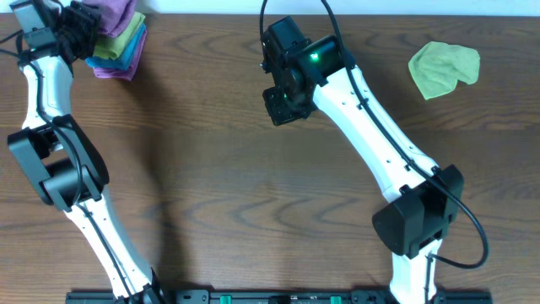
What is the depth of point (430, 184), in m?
0.511
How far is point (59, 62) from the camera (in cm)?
66.3
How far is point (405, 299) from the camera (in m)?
0.650
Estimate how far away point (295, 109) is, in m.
0.659
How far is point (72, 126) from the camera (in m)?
0.552
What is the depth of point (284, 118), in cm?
68.0
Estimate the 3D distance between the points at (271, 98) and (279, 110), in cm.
2.6
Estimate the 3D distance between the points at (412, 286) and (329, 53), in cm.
38.2
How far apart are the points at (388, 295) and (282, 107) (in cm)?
39.9
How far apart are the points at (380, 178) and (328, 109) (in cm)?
11.4
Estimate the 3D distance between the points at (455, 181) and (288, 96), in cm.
29.0
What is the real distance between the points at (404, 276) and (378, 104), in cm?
28.9
